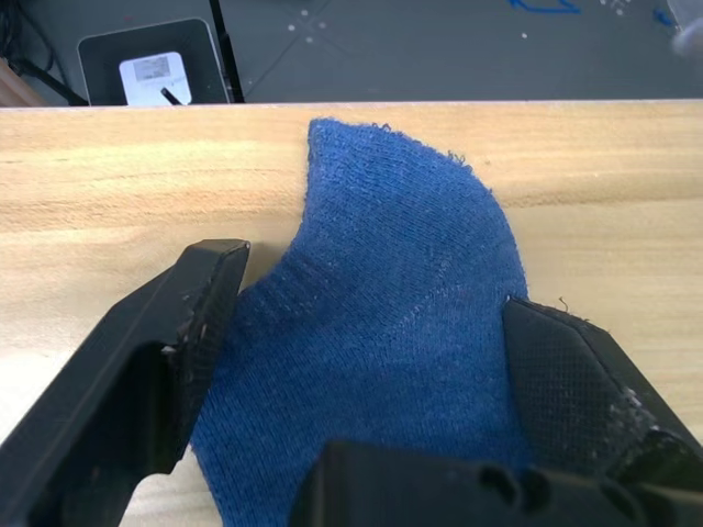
**What depth does the camera see pixel (x=539, y=204) at in cm? A rough figure will do. Digits only.**
12

**From the camera's point of view, is pixel (x=355, y=451) or pixel (x=287, y=401) farther away?**
pixel (x=287, y=401)

**Depth ordering question: pixel (x=666, y=290) in front of pixel (x=409, y=445) relative to the camera? True or false?**
False

**What distance separates pixel (x=288, y=150) from the camera in cm? A rough figure will do. Digits only.**
12

**how far away is pixel (x=353, y=174) from the camera in this shot
Use cm. A rough figure will do. Digits only.**
11

